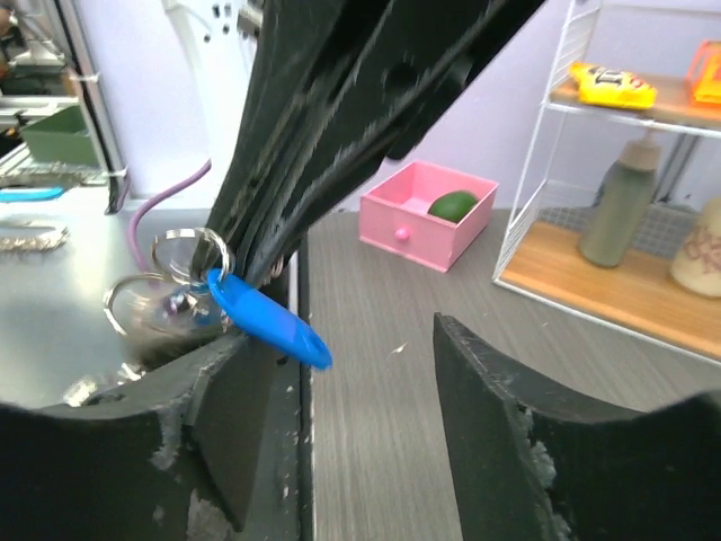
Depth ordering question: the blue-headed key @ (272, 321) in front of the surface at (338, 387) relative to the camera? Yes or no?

yes

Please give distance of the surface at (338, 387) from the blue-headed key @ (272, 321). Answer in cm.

34.9 centimetres

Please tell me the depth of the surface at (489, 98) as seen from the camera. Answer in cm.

70.5 centimetres

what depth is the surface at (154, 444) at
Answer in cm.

6.2 centimetres

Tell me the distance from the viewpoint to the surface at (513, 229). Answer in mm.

573 millimetres

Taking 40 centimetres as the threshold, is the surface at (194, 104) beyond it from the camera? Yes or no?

yes

